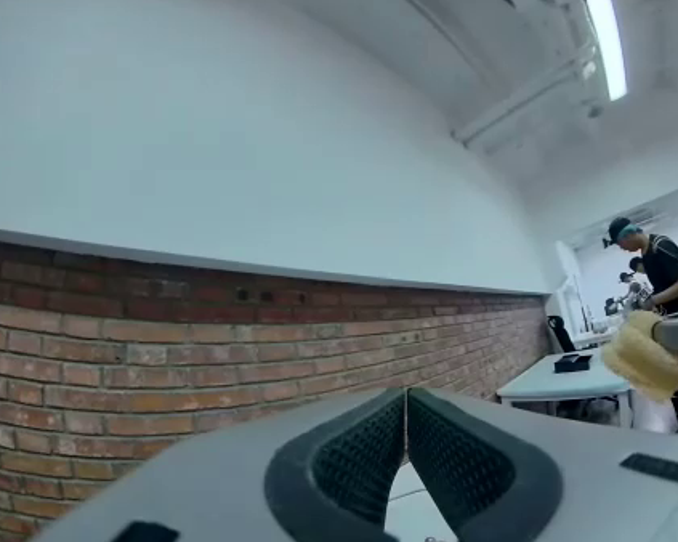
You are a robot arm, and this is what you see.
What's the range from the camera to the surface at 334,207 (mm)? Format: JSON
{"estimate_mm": 837}

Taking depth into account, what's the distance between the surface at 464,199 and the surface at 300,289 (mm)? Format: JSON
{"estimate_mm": 1267}

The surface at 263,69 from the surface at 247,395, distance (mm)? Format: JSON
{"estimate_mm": 1161}

